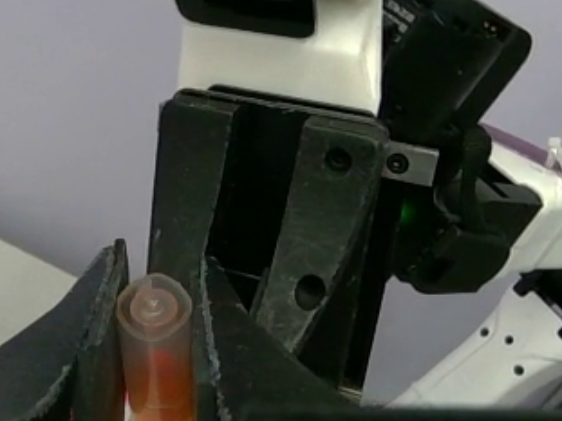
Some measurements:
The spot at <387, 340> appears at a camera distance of 870 mm.
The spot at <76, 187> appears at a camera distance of 820 mm.
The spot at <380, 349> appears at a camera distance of 877 mm.
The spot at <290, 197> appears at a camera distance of 183 mm.
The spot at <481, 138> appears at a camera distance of 306 mm.
